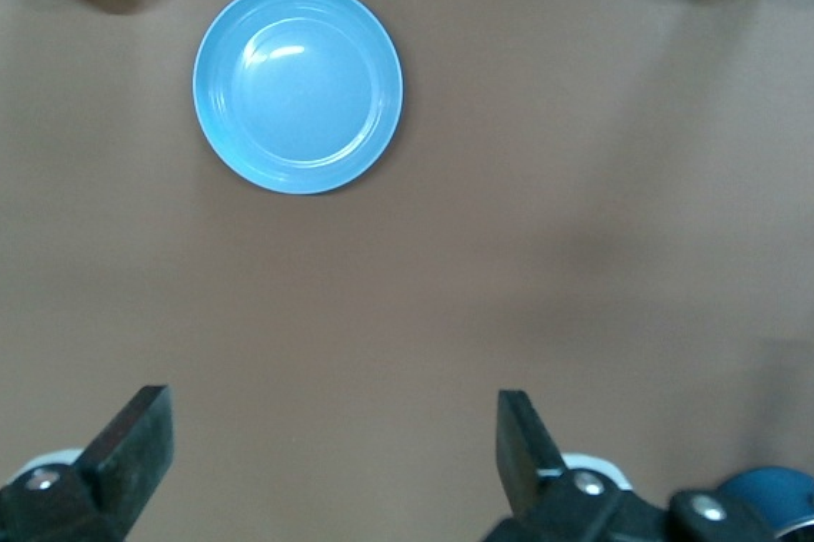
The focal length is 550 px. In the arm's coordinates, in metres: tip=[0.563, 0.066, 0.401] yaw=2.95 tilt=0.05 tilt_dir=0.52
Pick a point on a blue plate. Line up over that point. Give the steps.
Blue plate: pixel (299, 86)
Going straight down, the gripper lands at: (375, 203)
Error right in the picture ≈ -0.073 m
Error up in the picture ≈ 0.117 m
Picture right, in the arm's axes = (cos(yaw), sin(yaw)) = (cos(2.95), sin(2.95)) = (-0.982, 0.190)
Picture up, in the arm's axes = (-sin(yaw), cos(yaw)) = (-0.190, -0.982)
Move = error right × picture right + error up × picture up = -0.073 × (-0.982, 0.190) + 0.117 × (-0.190, -0.982) = (0.049, -0.129) m
Target = tip + move = (0.563, 0.066) + (0.049, -0.129) = (0.612, -0.063) m
Length of the move = √(0.049² + (-0.129)²) = 0.138 m
Lined up before the move (within 0.02 m)? 0.138 ≥ 0.02, so no
